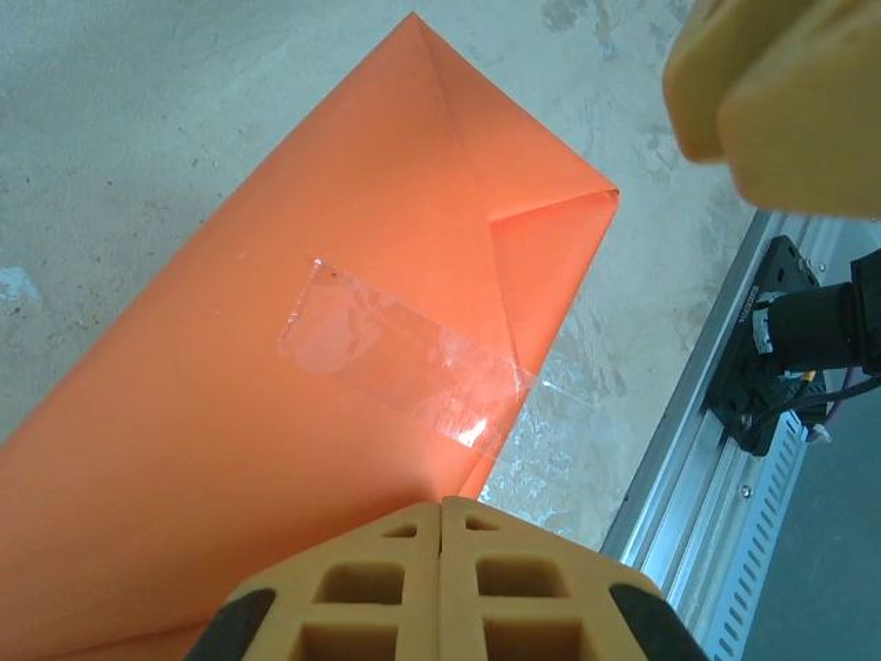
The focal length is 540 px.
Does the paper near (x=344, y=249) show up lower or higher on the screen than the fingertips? The paper near (x=344, y=249) is higher in the image.
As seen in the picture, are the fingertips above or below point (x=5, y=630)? The fingertips appear above point (x=5, y=630) in the picture.
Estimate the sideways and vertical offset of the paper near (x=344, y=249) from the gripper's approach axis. The alignment correction needed for the paper near (x=344, y=249) in the gripper's own frame is 1.7 cm to the left and 4.3 cm up.
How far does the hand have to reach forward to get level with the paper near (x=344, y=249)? The fingertips would draw level with the paper near (x=344, y=249) after a forward move of 2.0 cm.
